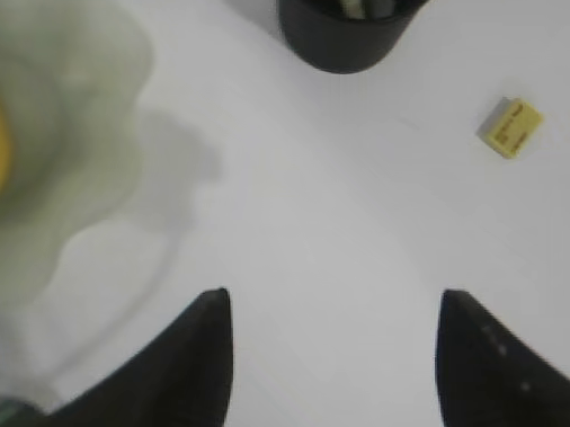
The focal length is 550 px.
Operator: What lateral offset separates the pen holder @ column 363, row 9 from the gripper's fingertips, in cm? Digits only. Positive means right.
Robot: 1.8
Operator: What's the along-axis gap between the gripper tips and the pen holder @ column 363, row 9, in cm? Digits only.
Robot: 22.0
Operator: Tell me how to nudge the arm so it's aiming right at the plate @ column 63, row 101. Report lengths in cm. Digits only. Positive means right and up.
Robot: [-15.6, 0.2]
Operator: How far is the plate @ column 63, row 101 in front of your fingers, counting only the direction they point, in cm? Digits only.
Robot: 22.2
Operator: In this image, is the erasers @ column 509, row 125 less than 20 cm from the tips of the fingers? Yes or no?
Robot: no
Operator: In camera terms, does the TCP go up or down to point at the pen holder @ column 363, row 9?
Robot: up
